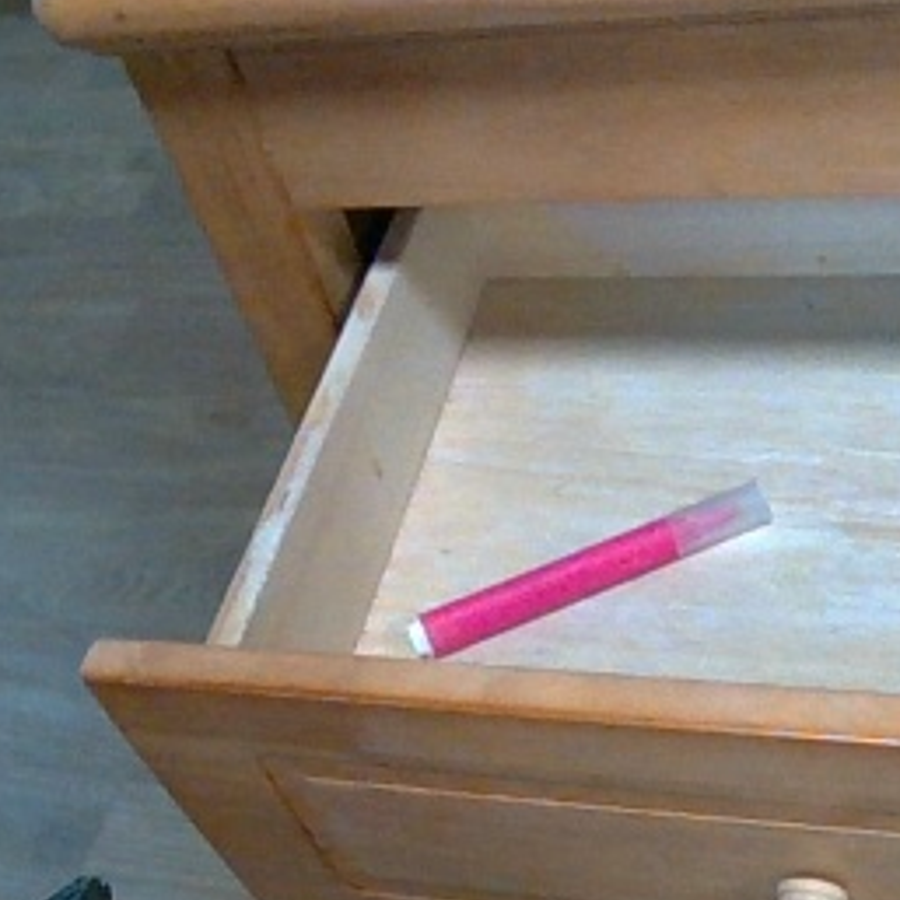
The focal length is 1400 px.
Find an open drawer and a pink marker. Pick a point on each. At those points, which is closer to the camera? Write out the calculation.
Open drawer: at (828, 835), depth: about 33.8 cm
Pink marker: at (583, 576), depth: about 47.3 cm
Comparison: 33.8 < 47.3
Closer to the camera: open drawer
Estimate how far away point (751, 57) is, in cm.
38.6
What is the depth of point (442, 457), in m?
0.53
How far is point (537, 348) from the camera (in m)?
0.56
